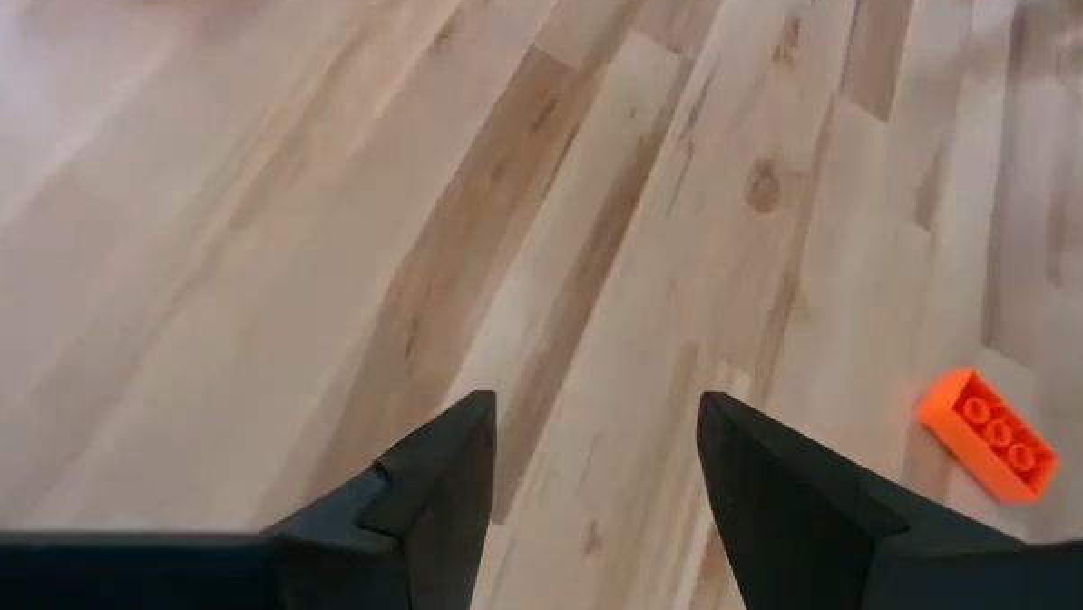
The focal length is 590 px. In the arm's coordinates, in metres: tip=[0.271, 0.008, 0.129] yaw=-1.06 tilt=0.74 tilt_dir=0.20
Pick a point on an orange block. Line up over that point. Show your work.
Orange block: at (971, 420)
Spot straight below the gripper: (485, 482)
Error right in the picture ≈ 0.238 m
Error up in the picture ≈ 0.033 m
Picture right, in the arm's axes = (cos(yaw), sin(yaw)) = (cos(-1.06), sin(-1.06)) = (0.489, -0.872)
Picture up, in the arm's axes = (-sin(yaw), cos(yaw)) = (0.872, 0.489)
Move = error right · picture right + error up · picture up = 0.238 · (0.489, -0.872) + 0.033 · (0.872, 0.489) = (0.145, -0.191) m
Goal = tip + move = (0.271, 0.008) + (0.145, -0.191) = (0.416, -0.183) m
Length of the move = √(0.145² + (-0.191)²) = 0.240 m
Lined up already (within 0.02 m)? 0.240 ≥ 0.02, so no
